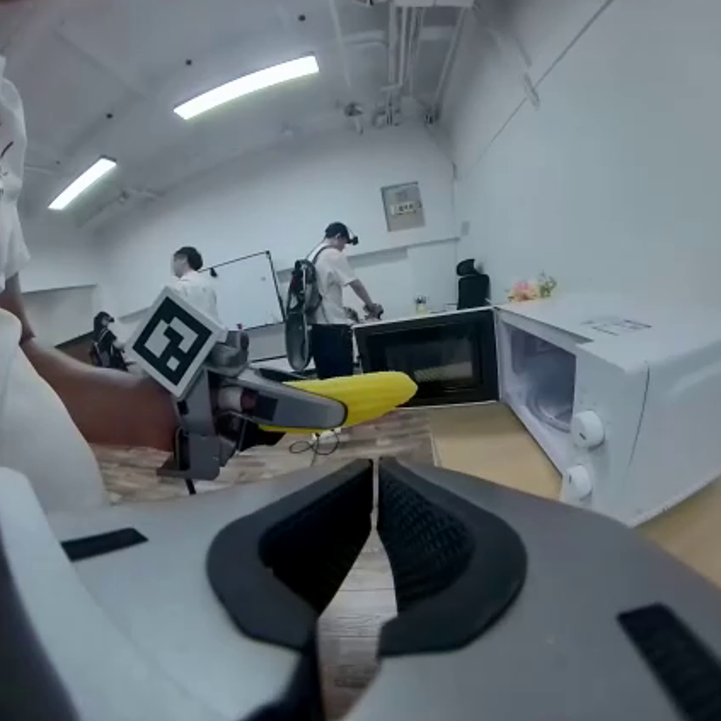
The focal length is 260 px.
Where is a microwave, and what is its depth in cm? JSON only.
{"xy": [449, 350], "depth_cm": 62.2}
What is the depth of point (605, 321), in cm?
29.5
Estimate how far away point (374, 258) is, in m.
3.130
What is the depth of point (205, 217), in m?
3.020
